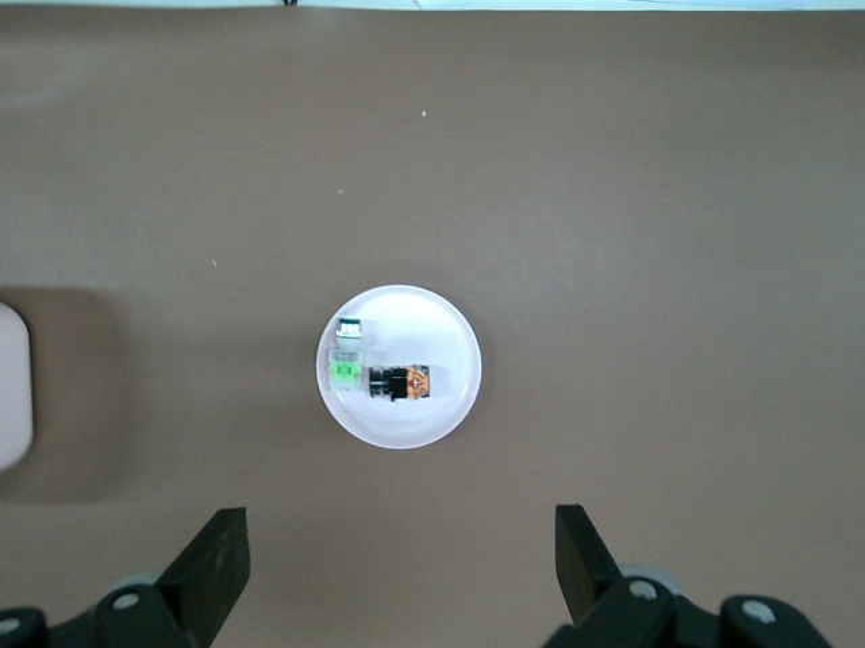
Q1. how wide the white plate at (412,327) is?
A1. 18.4 cm

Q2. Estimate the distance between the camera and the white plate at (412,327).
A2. 59.7 cm

